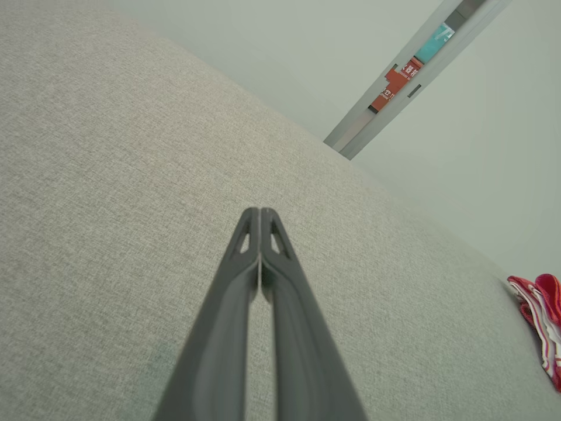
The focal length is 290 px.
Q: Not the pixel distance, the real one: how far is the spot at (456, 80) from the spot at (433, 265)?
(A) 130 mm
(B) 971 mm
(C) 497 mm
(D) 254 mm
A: C
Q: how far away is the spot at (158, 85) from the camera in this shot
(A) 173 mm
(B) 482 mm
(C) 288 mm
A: C
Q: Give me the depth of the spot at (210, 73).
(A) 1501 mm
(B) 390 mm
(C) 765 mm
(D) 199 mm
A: B
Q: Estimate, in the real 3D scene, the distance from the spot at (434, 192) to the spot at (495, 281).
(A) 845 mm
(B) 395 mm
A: B
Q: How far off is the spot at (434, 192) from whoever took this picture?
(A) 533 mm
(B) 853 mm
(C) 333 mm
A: B
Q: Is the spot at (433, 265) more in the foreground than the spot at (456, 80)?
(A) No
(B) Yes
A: B
